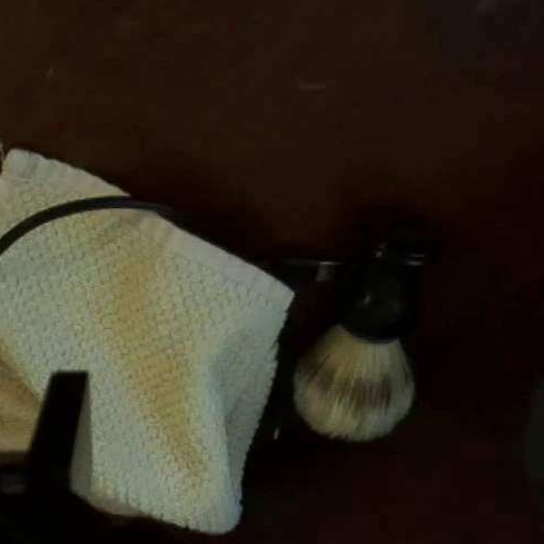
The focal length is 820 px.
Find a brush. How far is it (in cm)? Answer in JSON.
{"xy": [352, 371], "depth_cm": 36.7}
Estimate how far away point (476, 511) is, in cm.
33.4
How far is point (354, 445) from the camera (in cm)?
39.7
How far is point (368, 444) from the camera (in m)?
0.392
